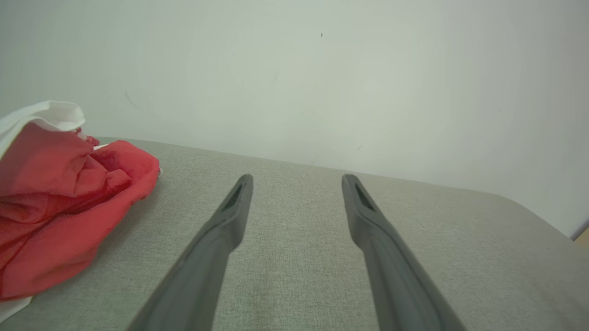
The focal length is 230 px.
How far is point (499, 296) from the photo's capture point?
24.3 cm

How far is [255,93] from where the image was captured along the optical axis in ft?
1.696

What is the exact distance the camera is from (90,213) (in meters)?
0.171

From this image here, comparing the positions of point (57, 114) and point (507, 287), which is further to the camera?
point (507, 287)

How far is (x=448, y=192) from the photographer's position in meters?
0.483

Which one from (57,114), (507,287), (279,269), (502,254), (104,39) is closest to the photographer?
(57,114)

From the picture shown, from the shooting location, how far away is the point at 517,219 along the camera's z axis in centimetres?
43.4

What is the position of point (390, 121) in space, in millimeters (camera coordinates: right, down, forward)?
(255, -99, 586)

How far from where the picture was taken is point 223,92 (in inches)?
19.97

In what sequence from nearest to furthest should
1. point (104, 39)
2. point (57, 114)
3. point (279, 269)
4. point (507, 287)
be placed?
point (57, 114), point (279, 269), point (507, 287), point (104, 39)

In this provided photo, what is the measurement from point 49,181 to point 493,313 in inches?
16.04

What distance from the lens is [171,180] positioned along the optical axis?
29.6 cm

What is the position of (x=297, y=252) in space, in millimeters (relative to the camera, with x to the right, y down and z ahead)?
(4, 97, 234)

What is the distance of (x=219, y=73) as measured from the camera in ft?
1.607

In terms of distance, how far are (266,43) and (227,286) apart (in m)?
0.454

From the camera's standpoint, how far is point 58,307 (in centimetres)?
14.8

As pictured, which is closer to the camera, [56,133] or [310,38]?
[56,133]

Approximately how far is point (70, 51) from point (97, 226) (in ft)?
1.604

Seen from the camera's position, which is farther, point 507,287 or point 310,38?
point 310,38

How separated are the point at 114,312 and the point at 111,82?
19.45 inches

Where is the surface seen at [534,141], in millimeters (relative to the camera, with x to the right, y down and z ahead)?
(755, -57, 669)

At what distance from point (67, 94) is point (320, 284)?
24.91 inches

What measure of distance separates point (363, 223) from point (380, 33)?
0.535 metres
